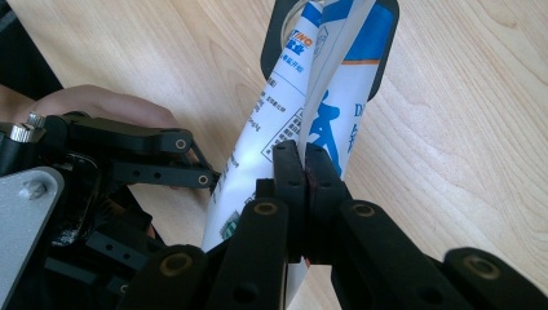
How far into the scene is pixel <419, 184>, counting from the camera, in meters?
0.245 m
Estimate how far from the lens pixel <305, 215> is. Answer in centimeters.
8.3 cm
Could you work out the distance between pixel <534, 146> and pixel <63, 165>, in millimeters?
339 mm
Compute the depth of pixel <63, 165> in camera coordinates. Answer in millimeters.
131 mm
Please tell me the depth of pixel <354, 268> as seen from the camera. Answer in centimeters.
6.4 cm
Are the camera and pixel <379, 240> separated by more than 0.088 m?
No
